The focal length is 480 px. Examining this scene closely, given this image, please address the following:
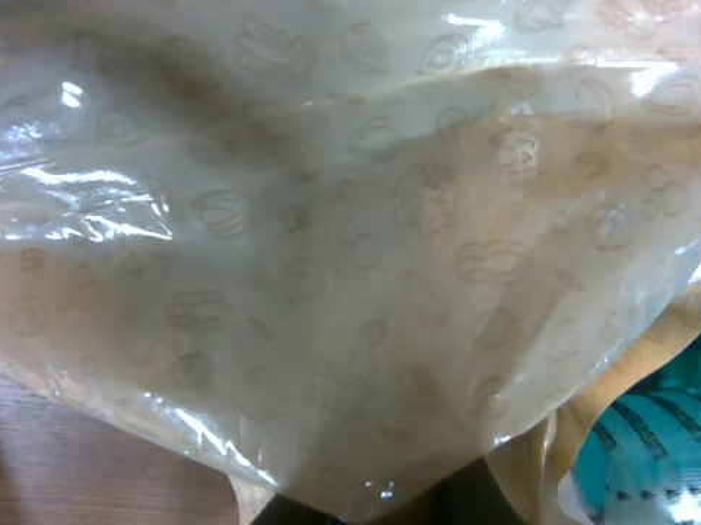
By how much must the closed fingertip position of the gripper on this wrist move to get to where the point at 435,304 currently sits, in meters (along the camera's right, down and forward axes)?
(0.010, -0.026, 0.003)

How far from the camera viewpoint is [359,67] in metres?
0.102

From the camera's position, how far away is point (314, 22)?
99mm

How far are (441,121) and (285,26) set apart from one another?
0.038 meters

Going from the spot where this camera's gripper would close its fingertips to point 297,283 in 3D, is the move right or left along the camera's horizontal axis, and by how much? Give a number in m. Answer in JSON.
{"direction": "left", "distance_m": 0.019}

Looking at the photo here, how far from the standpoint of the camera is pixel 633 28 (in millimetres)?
94

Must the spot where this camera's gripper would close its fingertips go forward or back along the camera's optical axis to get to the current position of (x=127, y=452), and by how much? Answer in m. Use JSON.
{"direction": "forward", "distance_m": 0.050}

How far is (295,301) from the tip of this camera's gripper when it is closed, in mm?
33

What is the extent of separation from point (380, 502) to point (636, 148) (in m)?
0.090

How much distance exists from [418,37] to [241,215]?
0.054m

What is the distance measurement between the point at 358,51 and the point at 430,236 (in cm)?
4.2

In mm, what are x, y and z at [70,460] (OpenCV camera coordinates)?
(-82, 59, 147)

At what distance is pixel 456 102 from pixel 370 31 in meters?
0.024

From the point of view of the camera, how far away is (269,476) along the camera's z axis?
0.270ft

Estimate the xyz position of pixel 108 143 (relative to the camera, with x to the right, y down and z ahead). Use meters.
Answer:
(-0.053, -0.026, 0.108)

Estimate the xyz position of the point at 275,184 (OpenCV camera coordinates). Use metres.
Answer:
(-0.017, -0.017, 0.107)

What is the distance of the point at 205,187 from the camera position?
108mm

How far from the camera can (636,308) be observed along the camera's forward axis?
101 mm

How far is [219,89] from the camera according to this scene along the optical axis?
10.5 centimetres

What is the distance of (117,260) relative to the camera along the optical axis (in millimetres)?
107

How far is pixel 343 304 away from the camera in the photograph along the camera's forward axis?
0.099 m
